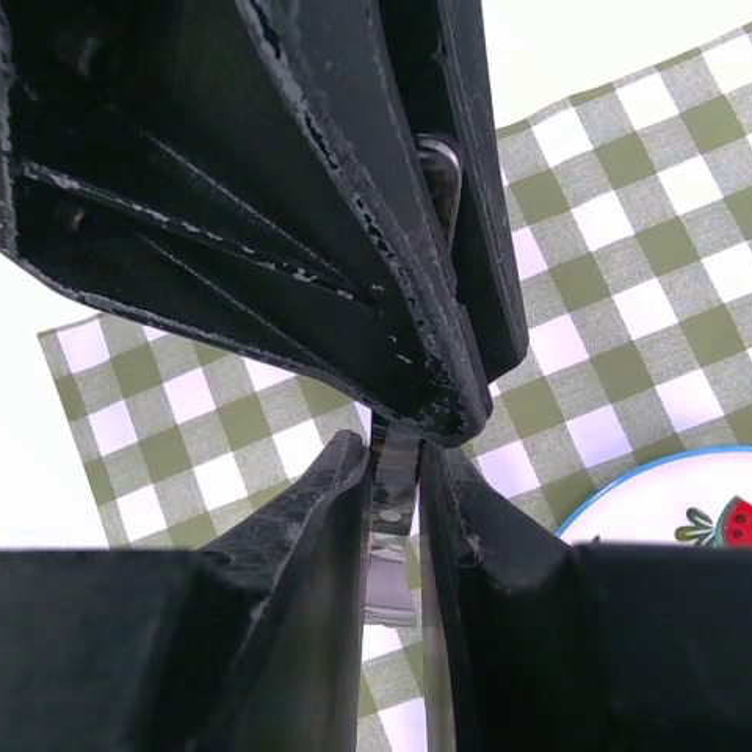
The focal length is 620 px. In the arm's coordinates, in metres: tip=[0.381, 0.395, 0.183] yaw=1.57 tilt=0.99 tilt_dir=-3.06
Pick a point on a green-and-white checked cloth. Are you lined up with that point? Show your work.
Green-and-white checked cloth: at (712, 204)
Going straight down, the gripper lands at: (396, 448)
Error right in the picture ≈ 0.137 m
Error up in the picture ≈ 0.122 m
Picture right, in the arm's axes = (cos(yaw), sin(yaw)) = (cos(1.57), sin(1.57)) = (0.001, 1.000)
Picture up, in the arm's axes = (-sin(yaw), cos(yaw)) = (-1.000, 0.001)
Move = error right × picture right + error up × picture up = 0.137 × (0.001, 1.000) + 0.122 × (-1.000, 0.001) = (-0.122, 0.137) m
New position = tip + move = (0.381, 0.395) + (-0.122, 0.137) = (0.259, 0.532) m
Length of the move = √((-0.122)² + 0.137²) = 0.183 m
Lined up (within 0.02 m)? 0.183 ≥ 0.02, so no
